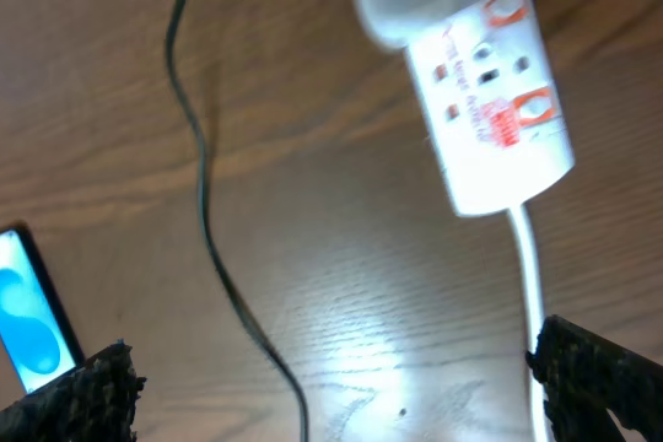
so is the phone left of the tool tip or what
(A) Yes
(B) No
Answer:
A
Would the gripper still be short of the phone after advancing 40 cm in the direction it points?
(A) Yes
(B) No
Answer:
B
